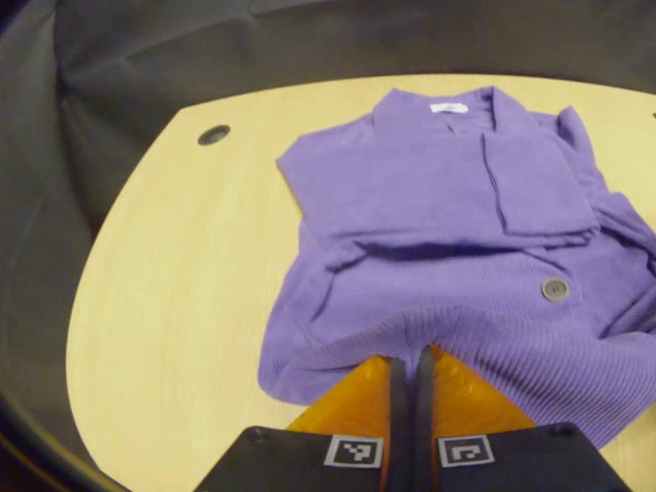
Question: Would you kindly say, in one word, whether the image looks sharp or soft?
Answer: Soft

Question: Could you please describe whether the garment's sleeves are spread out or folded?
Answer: At least one of the sleeves is folded across the front of the garment.

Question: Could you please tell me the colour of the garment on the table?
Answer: Purple

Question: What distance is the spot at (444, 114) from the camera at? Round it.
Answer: 41 cm from the camera.

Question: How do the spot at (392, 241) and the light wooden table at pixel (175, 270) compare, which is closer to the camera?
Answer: The spot at (392, 241) is the nearer one.

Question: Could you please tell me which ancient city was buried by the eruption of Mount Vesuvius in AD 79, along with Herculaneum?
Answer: Pompeii was buried by the eruption of Mount Vesuvius in AD 79.

